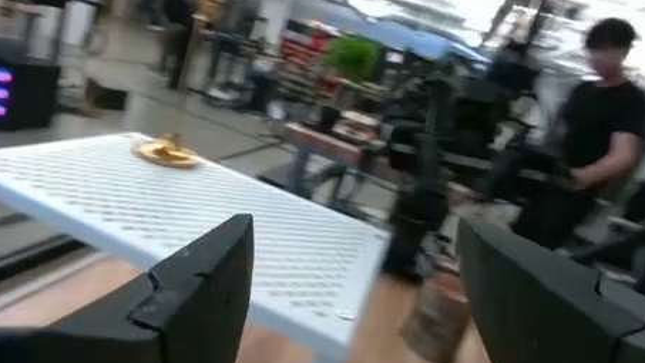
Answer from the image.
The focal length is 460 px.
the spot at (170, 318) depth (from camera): 62 millimeters.
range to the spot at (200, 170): 483 millimeters.
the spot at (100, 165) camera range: 409 millimeters.
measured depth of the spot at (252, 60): 4502 millimeters.
